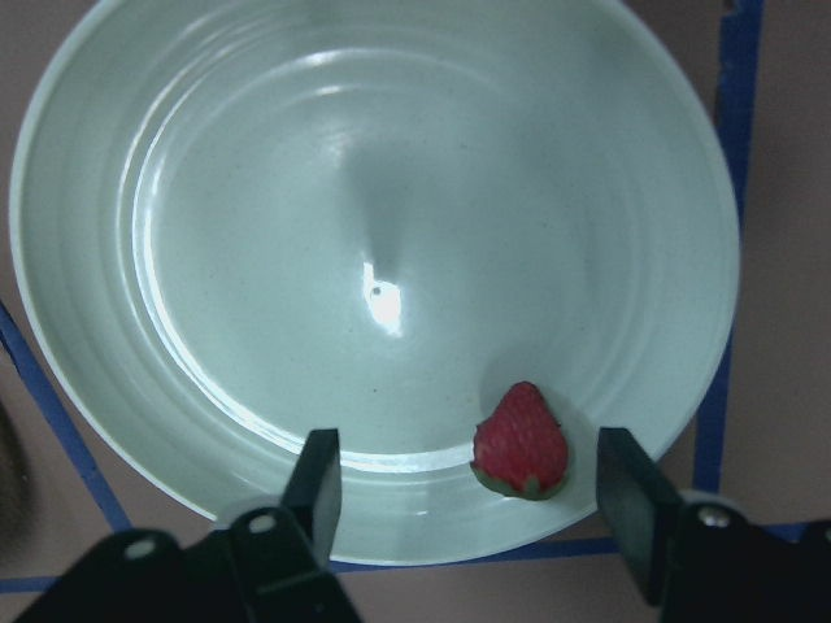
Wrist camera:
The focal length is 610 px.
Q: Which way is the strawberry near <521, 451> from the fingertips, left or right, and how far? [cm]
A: Roughly 1.7cm to the right for the strawberry near <521, 451>.
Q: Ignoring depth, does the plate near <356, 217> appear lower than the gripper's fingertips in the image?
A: No.
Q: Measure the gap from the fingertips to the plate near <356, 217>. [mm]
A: About 74mm.
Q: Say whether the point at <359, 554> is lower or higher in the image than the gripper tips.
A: The point at <359, 554> is lower in the image.
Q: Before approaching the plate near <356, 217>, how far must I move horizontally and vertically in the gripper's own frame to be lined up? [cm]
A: In the tool frame, pointing the fingers straight at the plate near <356, 217> calls for a shift of 3.2cm to the left and 6.0cm up.
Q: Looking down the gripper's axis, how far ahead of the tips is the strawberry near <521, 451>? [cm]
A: The strawberry near <521, 451>: 2.7cm.
